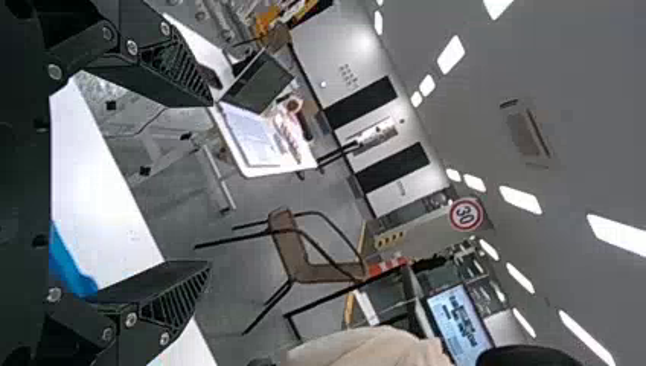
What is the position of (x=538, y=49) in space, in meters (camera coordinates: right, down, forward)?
(1.877, -1.178, 2.927)

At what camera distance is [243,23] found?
523.1 centimetres

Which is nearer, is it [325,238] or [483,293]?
[325,238]

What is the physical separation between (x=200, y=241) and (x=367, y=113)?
767.0cm

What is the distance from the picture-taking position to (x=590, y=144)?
283.7 centimetres

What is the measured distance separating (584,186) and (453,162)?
190.92 inches

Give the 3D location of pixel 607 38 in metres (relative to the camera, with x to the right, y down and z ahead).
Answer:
(1.860, -0.951, 2.191)

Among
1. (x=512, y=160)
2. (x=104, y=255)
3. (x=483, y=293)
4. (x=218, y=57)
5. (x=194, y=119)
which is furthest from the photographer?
(x=483, y=293)

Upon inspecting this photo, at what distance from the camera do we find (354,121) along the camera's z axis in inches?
356.31

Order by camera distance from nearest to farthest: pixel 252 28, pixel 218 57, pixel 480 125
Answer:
1. pixel 218 57
2. pixel 480 125
3. pixel 252 28

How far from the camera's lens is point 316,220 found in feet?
14.927

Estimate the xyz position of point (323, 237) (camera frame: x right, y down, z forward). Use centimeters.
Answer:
(-6.2, 76.5, 455.8)

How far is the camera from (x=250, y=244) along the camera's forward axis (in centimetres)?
237.4

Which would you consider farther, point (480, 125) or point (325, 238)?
point (480, 125)

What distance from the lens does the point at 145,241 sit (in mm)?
459

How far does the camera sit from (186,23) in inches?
122.81

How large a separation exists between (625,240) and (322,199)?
144.54 inches

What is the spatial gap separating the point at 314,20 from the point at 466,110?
4.954 meters

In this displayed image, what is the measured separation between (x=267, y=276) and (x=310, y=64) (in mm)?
7340

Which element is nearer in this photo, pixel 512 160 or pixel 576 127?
pixel 576 127

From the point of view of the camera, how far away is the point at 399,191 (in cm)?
953.6

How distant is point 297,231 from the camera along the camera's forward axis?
5.399ft

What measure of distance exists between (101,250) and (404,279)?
1783 millimetres
